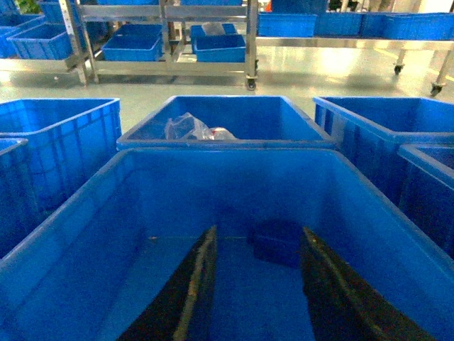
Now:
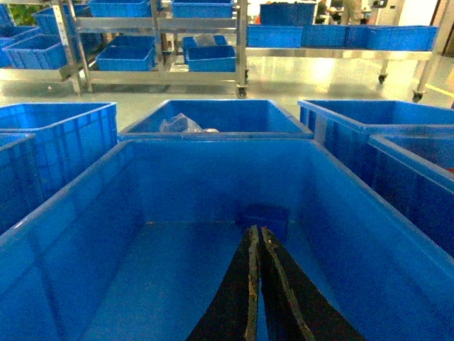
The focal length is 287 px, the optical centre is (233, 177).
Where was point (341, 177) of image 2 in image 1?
[374, 205]
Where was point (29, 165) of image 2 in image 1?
[21, 175]
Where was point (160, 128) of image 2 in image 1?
[165, 128]
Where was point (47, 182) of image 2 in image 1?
[43, 190]
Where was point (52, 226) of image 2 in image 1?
[28, 274]
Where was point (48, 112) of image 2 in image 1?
[49, 108]
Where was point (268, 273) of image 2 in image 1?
on the gripper
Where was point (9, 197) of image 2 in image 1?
out of view
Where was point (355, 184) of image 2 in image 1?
[394, 218]
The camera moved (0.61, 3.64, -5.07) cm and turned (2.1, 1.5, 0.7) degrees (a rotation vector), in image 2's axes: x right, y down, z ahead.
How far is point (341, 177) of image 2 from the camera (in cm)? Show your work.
In image 1: (374, 205)
Lens distortion: small
Corrected for the turn = (374, 205) rotated by (-2.1, -1.5, -0.7) degrees = (366, 214)
Parallax in y = 214 - 177 = 37 px
Pixels from centre = 214 - 177 = 37 px
Depth = (focal length · move down - pixels from centre · move ahead) / parallax = (287 · 3.64 - 37 · (-5.07)) / 37 = (1044.68 - (-187.59)) / 37 = 1232.27 / 37 = 33.3 cm
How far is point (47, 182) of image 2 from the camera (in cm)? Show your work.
In image 1: (43, 190)
Lens distortion: small
Corrected for the turn = (43, 190) rotated by (-2.1, -1.5, -0.7) degrees = (32, 203)
Parallax in y = 203 - 182 = 21 px
Pixels from centre = 203 - 177 = 26 px
Depth = (focal length · move down - pixels from centre · move ahead) / parallax = (287 · 3.64 - 26 · (-5.07)) / 21 = (1044.68 - (-131.82)) / 21 = 1176.5 / 21 = 56.0 cm
